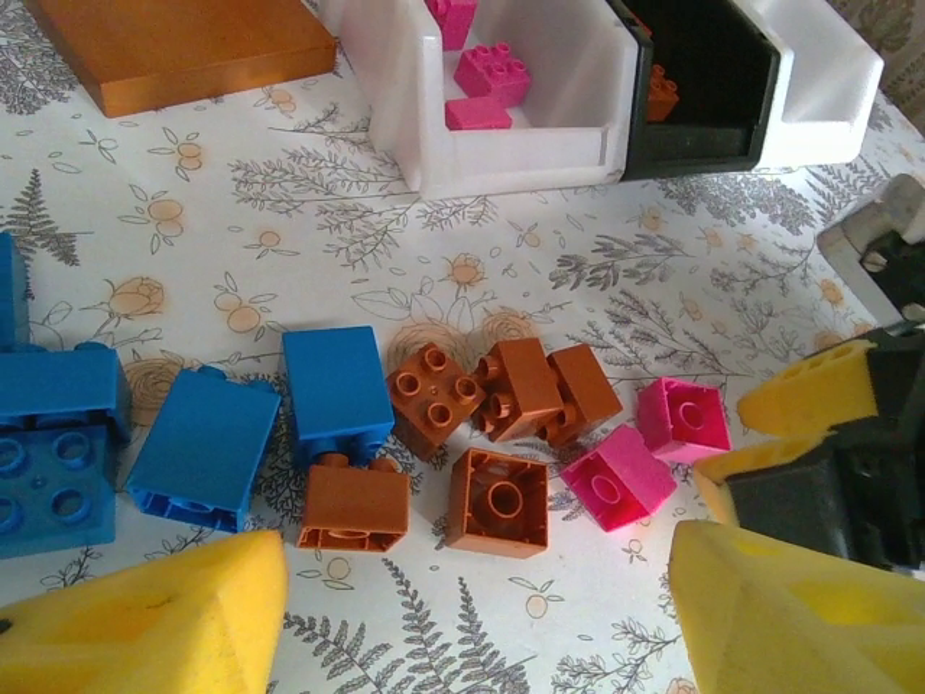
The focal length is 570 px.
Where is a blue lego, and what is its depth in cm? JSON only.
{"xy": [200, 456], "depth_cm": 16.3}
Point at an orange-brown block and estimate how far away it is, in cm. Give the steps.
Position in the image: (499, 516)
Edge pixels: (495, 554), (503, 456)
Apparent span = √((503 − 495)² + (554 − 456)²) = 98 px
Actual span ≈ 3.4 cm
Distance = focal length × actual span ÷ apparent span = 570 × 3.4 ÷ 98 = 19.8 cm
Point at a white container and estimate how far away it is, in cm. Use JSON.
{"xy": [567, 138], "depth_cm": 28.0}
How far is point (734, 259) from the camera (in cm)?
35.3
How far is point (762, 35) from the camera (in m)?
0.336
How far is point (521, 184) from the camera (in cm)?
27.4
